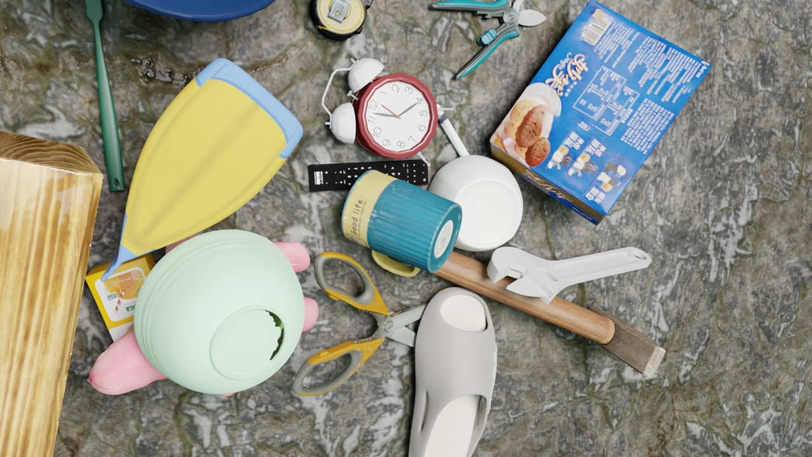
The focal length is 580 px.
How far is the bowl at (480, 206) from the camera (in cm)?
67.6
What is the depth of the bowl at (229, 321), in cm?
50.7
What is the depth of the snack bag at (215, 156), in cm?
54.4
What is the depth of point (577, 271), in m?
0.711
